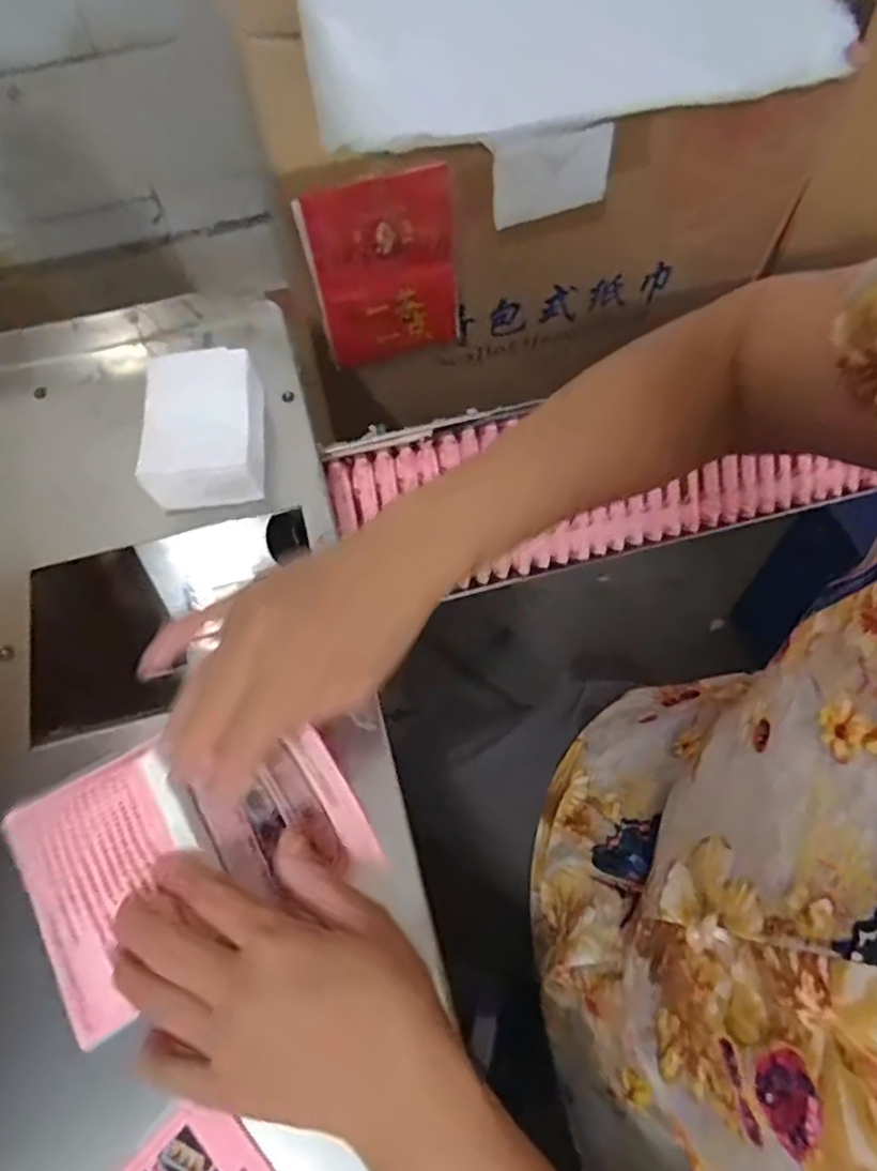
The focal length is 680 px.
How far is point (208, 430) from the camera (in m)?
0.42
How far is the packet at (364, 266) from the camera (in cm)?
59.6
